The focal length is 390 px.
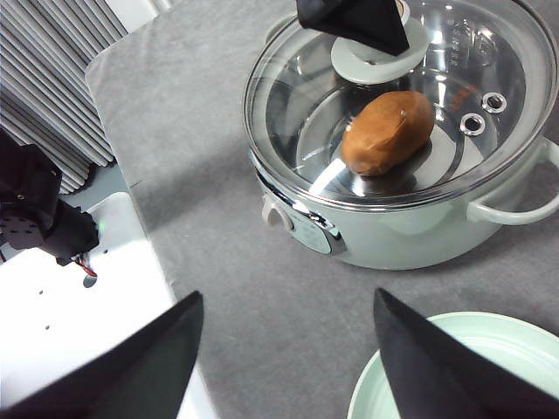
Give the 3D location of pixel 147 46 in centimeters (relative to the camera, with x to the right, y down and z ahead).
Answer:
(-23.9, -27.6, 67.7)

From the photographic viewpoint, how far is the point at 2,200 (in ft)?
1.27

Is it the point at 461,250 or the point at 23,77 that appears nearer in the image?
the point at 461,250

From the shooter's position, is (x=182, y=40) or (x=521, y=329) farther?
(x=182, y=40)

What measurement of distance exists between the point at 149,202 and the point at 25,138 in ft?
3.76

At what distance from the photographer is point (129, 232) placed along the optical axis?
49.5 cm

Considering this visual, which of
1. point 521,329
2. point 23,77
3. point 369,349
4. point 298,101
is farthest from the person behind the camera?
point 23,77

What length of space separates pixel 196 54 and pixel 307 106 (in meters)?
0.30

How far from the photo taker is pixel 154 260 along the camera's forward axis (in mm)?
465

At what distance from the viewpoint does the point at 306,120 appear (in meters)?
0.43

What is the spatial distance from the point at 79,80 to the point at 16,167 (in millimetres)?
1149

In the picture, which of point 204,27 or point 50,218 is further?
point 204,27

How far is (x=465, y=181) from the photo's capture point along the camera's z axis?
0.26 metres

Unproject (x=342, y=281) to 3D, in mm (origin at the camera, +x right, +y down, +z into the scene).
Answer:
(55, 72, 391)

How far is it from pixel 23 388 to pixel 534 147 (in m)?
0.54

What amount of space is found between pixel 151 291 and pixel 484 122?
1.262 ft

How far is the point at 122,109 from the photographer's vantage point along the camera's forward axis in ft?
2.02

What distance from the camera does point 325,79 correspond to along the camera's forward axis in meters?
0.42

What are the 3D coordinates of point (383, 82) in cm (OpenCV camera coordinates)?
(6.9, -9.0, 28.2)

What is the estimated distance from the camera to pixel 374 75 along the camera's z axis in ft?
0.93

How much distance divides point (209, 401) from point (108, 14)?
1.35 metres

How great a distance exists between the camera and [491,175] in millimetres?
256

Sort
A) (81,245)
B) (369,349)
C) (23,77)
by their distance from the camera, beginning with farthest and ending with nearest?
(23,77)
(81,245)
(369,349)
